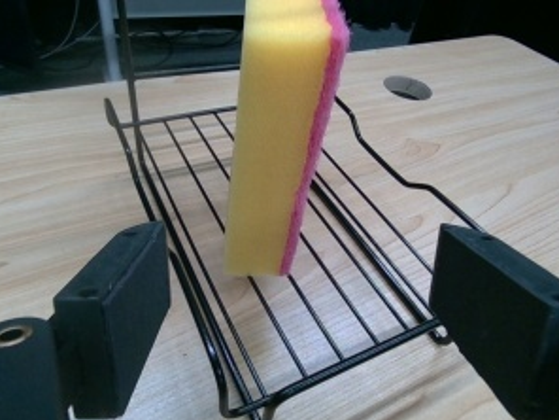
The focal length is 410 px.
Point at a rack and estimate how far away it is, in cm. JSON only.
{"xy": [291, 328], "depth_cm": 21.3}
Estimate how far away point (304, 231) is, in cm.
26.1
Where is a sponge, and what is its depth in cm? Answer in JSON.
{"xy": [295, 29], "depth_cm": 11.6}
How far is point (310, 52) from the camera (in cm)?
11.6
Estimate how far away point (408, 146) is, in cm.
34.0
